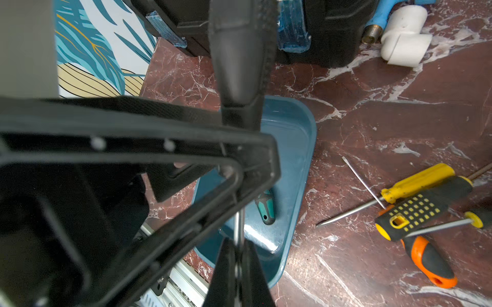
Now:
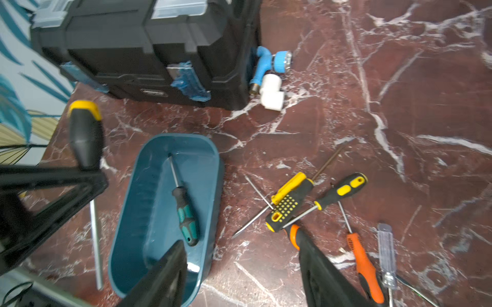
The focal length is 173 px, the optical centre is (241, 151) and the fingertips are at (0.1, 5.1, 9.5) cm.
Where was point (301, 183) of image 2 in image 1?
[446, 181]
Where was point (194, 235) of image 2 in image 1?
[271, 214]
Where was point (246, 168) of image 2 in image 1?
[343, 146]
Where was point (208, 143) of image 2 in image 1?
[301, 109]
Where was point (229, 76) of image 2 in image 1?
[355, 7]
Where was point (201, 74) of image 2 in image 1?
[312, 6]
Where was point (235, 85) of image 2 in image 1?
[357, 24]
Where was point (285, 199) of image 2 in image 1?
[415, 200]
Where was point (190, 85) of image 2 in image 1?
[289, 26]
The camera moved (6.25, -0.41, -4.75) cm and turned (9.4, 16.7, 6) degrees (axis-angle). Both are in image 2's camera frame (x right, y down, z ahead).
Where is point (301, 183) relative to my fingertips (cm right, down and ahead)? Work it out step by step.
Same point in image 1: (446, 181)
Lens distortion: small
Without the rotation = (446, 181) rotated by (-9.4, -16.7, -6) degrees = (360, 185)
Shift in x = 360 - 301 = 59 px
Pixels from centre = 360 - 241 = 119 px
Depth = (focal length × move right - pixels from centre × move ahead) / shift = (173 × 6.25 - 119 × (-4.75)) / 59 = (1081.25 - (-565.25)) / 59 = 1646.5 / 59 = 27.9 cm
Right of the camera ≈ 9.7 cm
Down from the camera ≈ 4.9 cm
Offset = (right, down, depth) - fingertips = (9.7, 4.9, 27.9) - (0.1, 5.1, 9.5) = (9.6, -0.2, 18.4) cm
Between the fingers? no
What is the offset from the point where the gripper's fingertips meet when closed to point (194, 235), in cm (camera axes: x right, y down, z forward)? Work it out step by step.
Same point in image 1: (271, 214)
Lens distortion: small
Without the rotation = (271, 214) rotated by (-9.4, -16.7, -6) degrees = (229, 246)
Shift in x = 229 - 194 = 35 px
Pixels from centre = 229 - 241 = -12 px
Depth = (focal length × move right - pixels from centre × move ahead) / shift = (173 × 6.25 - (-12) × (-4.75)) / 35 = (1081.25 - 57) / 35 = 1024.25 / 35 = 29.3 cm
Right of the camera ≈ -8.1 cm
Down from the camera ≈ 13.4 cm
Offset = (right, down, depth) - fingertips = (-8.1, 13.4, 29.3) - (0.1, 5.1, 9.5) = (-8.2, 8.3, 19.8) cm
Between the fingers? no
